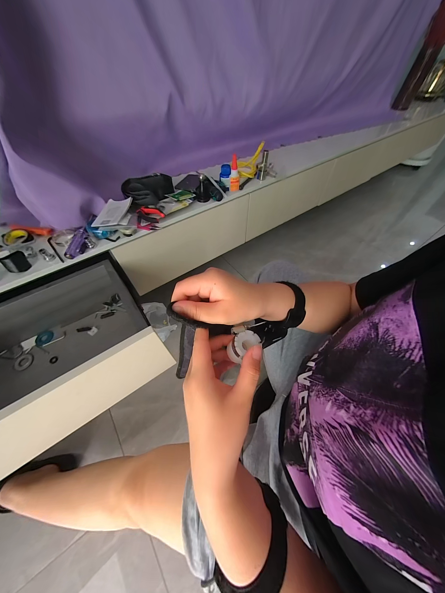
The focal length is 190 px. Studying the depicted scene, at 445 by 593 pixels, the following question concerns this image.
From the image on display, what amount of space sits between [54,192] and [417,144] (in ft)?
6.27

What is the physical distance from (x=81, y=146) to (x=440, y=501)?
0.86m

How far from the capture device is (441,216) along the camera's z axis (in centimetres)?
156.8

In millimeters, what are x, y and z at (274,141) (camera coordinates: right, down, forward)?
(258, -775, 947)

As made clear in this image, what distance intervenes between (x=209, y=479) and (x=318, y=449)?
104mm

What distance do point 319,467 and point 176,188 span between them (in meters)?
0.71

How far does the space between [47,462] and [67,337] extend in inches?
14.99

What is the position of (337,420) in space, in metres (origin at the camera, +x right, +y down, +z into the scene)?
(0.102, 0.111, 0.169)

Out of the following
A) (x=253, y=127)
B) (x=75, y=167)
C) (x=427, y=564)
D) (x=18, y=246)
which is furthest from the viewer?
(x=253, y=127)

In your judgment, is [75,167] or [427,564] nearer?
[427,564]

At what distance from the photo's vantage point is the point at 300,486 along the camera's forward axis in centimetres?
24.7

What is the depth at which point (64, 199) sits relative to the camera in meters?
0.47

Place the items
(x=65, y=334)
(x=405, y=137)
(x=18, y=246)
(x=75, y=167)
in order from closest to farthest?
(x=18, y=246) → (x=75, y=167) → (x=65, y=334) → (x=405, y=137)

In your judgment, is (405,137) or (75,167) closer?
(75,167)

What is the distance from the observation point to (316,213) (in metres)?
1.24

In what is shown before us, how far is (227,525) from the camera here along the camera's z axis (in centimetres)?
14.6

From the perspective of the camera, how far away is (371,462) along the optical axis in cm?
13.4

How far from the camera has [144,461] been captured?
0.43m

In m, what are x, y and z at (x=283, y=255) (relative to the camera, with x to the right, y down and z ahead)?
(0.375, -0.249, 1.160)

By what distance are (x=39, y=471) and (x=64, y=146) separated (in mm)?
872

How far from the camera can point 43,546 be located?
502mm

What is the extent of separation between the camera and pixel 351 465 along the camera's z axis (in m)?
0.14
